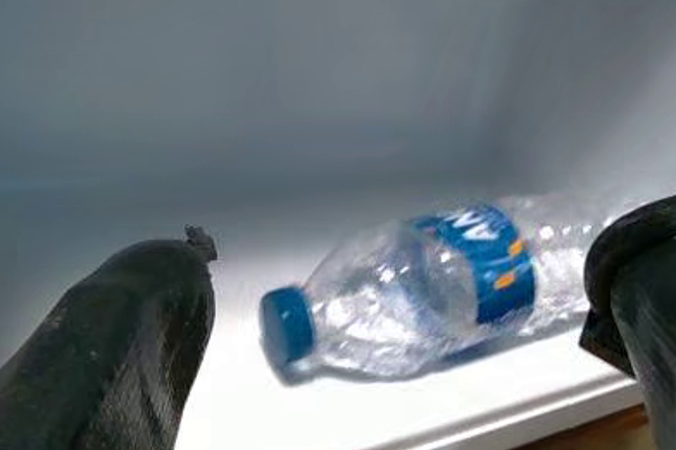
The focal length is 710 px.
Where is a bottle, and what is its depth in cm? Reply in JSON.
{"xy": [414, 292], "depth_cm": 31.5}
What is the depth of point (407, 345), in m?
0.302
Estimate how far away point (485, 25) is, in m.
0.430
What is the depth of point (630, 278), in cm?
9.1
